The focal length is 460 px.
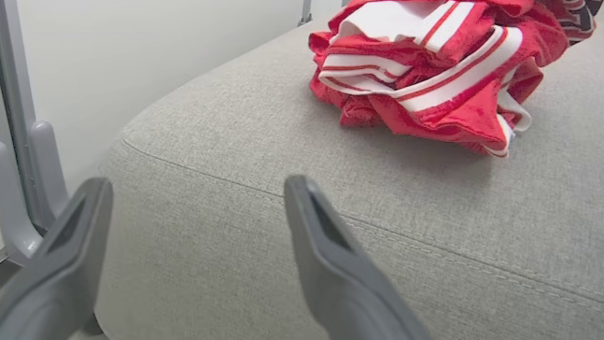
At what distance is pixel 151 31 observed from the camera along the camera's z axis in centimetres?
78.6

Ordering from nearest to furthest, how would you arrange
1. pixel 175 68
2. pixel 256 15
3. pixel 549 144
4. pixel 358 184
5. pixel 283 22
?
pixel 358 184 → pixel 549 144 → pixel 175 68 → pixel 256 15 → pixel 283 22

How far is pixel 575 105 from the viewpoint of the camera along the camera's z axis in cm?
42.9

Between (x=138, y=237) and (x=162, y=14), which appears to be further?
(x=162, y=14)

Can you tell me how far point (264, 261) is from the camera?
32.6cm

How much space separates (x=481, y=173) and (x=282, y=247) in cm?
14.2

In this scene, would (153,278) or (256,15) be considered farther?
(256,15)

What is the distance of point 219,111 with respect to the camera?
1.332ft

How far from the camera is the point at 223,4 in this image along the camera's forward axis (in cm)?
99.0

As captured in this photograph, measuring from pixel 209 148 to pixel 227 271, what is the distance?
99 millimetres

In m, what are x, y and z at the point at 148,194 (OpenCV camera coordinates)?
(-0.124, 0.021, 0.362)

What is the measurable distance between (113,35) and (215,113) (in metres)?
0.407

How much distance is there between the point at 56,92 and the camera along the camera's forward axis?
621 mm

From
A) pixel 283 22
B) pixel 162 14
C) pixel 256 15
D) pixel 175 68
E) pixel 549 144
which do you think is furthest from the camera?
pixel 283 22

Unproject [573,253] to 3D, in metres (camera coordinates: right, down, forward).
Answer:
(0.152, 0.047, 0.289)

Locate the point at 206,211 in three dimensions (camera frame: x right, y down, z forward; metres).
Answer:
(-0.071, 0.032, 0.342)

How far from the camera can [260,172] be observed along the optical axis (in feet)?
1.128

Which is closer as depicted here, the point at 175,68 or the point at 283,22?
the point at 175,68

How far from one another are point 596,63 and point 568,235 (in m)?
0.326

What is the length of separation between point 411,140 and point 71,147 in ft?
1.793

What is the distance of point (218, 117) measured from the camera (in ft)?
1.305

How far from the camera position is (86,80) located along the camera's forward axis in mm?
669

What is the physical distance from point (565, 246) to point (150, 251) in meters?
0.285
